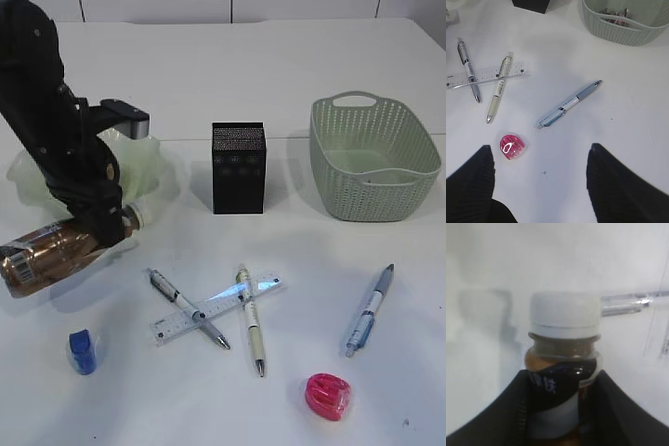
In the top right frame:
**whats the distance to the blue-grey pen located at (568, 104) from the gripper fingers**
298 millimetres from the fingertips.

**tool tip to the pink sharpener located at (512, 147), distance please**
Around 290 millimetres to the pink sharpener located at (512, 147).

